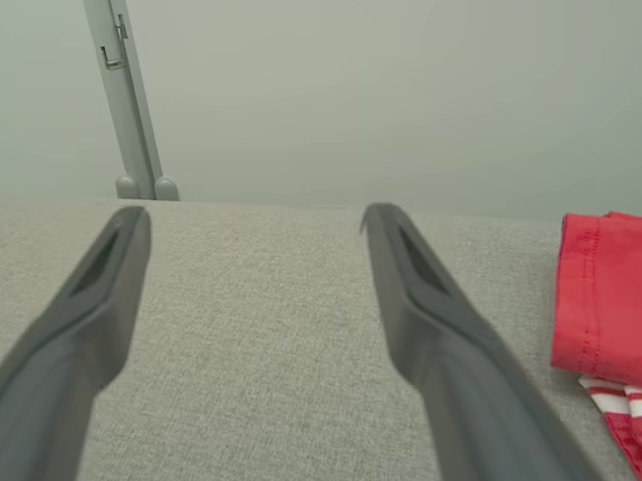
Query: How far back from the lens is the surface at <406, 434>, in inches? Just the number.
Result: 9.7
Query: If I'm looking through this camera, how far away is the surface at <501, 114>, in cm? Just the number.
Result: 61.6
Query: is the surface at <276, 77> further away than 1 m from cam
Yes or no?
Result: no
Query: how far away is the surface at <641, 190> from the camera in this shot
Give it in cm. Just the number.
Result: 61.5
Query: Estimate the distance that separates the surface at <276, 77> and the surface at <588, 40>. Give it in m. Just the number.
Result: 0.332
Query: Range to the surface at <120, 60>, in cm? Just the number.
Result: 71.5
